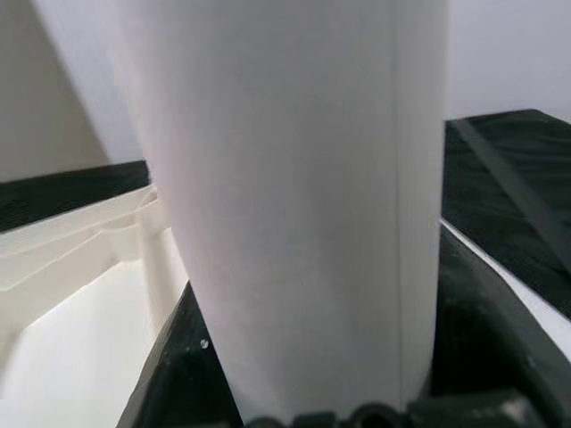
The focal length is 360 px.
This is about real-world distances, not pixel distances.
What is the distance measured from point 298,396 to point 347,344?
12 mm

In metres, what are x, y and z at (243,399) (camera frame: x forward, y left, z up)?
(0.062, 0.007, -0.033)

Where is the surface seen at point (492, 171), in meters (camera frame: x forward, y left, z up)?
(0.386, -0.222, 0.040)

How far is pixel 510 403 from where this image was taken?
0.05 metres

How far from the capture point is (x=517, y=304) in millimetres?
61

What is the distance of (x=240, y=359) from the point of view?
0.197 feet

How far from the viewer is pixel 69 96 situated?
498 mm

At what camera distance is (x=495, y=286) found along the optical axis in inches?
2.48

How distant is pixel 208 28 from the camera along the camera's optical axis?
50 mm

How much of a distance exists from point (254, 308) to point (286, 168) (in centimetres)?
2.4

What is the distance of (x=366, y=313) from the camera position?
61mm

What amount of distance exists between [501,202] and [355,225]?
1.112ft

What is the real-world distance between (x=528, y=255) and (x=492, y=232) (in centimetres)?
3.7

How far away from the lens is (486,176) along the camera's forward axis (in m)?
0.38

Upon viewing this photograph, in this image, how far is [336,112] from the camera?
5.4 centimetres

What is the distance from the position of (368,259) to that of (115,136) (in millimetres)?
527

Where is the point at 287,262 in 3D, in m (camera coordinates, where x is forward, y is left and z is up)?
(0.062, 0.000, -0.009)
